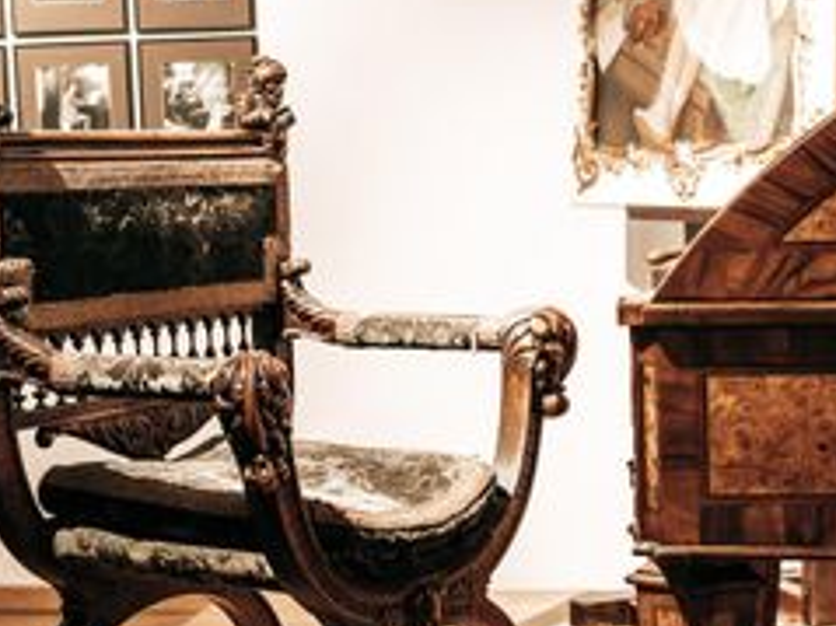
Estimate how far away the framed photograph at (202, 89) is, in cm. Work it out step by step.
Edges: (138, 63), (252, 63)
Physical size ≈ 29.1 cm
Size in pixels = 252 - 138 = 114 px
Focal length ≈ 1860 px
Depth = focal length * physical size / size in pixels = 1860 * 29.1 / 114 = 474.8 cm
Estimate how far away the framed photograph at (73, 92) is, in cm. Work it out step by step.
Edges: (16, 86), (131, 86)
Physical size ≈ 29.7 cm
Size in pixels = 131 - 16 = 115 px
Depth = focal length * physical size / size in pixels = 1860 * 29.7 / 115 = 480.4 cm
